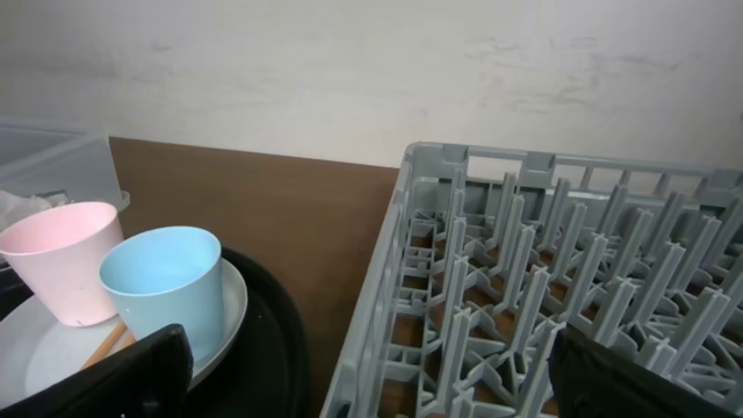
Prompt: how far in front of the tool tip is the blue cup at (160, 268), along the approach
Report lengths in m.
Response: about 0.170 m

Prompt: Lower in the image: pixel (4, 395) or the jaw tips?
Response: pixel (4, 395)

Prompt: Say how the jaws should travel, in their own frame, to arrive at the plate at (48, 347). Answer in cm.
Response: left 25.3 cm, down 15.1 cm, forward 14.8 cm

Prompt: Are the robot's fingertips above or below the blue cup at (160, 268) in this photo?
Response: below

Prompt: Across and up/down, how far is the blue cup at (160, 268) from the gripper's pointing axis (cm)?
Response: left 16.1 cm, down 9.1 cm

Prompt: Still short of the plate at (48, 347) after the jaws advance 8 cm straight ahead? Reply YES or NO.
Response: YES

